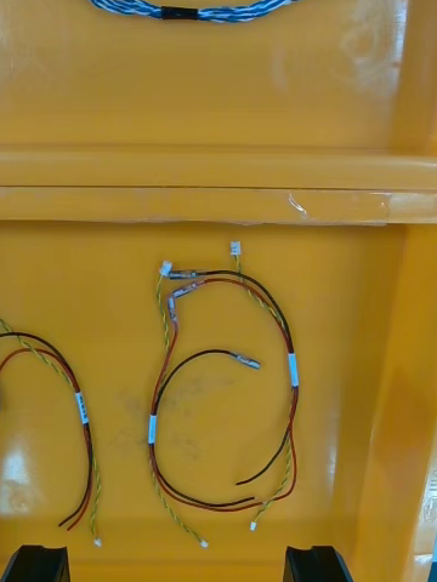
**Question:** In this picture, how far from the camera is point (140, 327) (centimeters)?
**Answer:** 30.5 cm

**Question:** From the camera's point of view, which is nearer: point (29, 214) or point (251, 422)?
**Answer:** point (29, 214)

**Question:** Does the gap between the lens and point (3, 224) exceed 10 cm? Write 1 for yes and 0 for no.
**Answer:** 1

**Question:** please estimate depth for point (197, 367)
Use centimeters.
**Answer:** 31.6 cm

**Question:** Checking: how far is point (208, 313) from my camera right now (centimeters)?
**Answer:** 30.6 cm

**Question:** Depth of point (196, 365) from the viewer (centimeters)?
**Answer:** 31.5 cm

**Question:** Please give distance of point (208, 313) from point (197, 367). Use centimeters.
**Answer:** 3.9 cm

